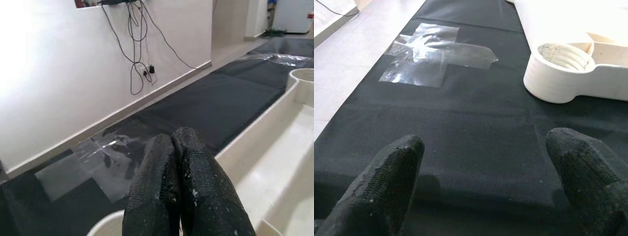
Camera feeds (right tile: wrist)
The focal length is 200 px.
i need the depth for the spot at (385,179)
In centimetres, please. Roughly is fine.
7
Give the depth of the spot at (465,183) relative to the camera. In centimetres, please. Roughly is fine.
14
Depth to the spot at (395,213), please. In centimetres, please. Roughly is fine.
7
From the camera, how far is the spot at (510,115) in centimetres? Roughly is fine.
19
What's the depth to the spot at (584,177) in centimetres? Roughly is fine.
7
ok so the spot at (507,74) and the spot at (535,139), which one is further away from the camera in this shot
spot at (507,74)
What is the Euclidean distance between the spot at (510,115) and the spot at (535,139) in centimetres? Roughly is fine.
3
